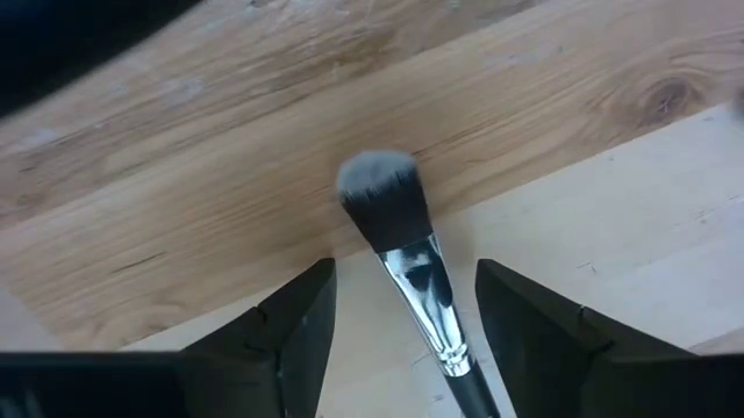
Query: Gripper needs to face the brush seen at column 401, row 249. What's the shift across and up/down?
Result: 0 centimeters left and 1 centimeter up should do it.
